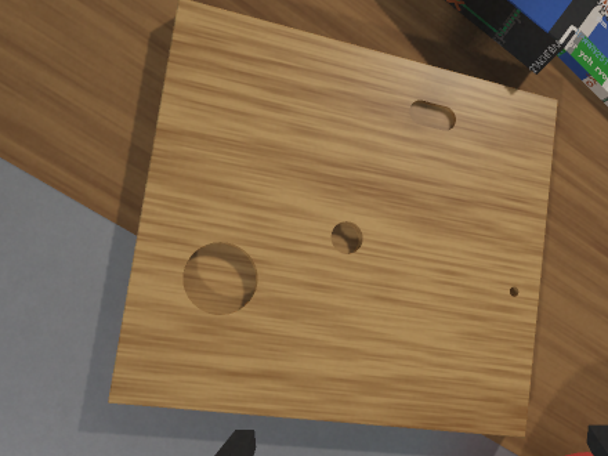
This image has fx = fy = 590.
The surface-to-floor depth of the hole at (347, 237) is 0.7 cm.
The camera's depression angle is 77°.
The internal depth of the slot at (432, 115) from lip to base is 0.3 cm.
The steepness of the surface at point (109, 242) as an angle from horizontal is 0°.
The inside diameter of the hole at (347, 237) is 1.5 cm.
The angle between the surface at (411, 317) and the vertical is 90°.
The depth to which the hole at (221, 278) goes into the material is 0.7 cm.
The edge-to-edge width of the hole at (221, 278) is 3.0 cm.
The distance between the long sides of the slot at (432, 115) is 1.2 cm.
